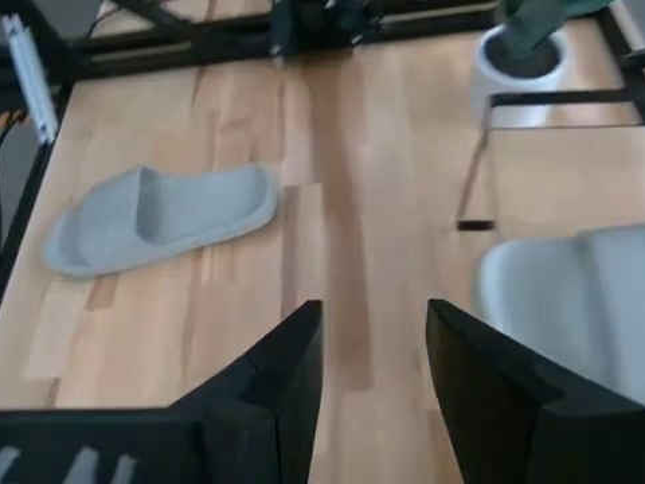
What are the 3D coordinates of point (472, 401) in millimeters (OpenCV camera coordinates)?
(27, 29, 77)

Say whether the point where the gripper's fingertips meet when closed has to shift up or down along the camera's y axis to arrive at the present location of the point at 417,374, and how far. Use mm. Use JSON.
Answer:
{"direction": "down", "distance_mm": 102}

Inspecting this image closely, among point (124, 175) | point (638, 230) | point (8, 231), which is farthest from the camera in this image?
point (8, 231)

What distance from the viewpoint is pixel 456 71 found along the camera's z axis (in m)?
0.558

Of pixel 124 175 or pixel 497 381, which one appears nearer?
pixel 497 381

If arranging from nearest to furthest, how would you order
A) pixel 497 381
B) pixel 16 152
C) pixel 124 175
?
pixel 497 381
pixel 124 175
pixel 16 152

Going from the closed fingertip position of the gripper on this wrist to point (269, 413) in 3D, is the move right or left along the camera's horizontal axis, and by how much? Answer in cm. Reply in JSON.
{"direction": "left", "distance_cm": 2.2}

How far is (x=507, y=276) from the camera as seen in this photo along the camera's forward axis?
0.782ft

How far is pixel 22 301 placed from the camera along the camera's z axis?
48.8cm

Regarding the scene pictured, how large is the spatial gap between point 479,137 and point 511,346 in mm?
475

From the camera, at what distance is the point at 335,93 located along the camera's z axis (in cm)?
57.0

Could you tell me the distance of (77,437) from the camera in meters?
0.036

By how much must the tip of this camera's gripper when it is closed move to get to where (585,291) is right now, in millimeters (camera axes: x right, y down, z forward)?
(122, 6, 111)

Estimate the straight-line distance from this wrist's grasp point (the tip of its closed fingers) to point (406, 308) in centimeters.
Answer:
32.5

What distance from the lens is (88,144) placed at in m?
0.590

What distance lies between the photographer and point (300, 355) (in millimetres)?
74

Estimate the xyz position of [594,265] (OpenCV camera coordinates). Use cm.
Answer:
(13.8, 1.2, 21.5)

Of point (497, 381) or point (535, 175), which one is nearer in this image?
point (497, 381)

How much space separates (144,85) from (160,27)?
8.9 cm

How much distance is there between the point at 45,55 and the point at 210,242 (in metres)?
0.389

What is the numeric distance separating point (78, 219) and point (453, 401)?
0.479m

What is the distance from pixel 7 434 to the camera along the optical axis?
3.6 centimetres

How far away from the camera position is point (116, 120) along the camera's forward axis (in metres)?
0.605

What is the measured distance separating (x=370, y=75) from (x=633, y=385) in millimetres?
486

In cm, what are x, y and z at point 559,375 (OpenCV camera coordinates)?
(3.7, 2.1, 6.6)

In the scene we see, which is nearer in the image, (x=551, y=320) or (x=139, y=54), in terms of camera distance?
(x=551, y=320)

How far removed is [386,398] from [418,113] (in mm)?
339
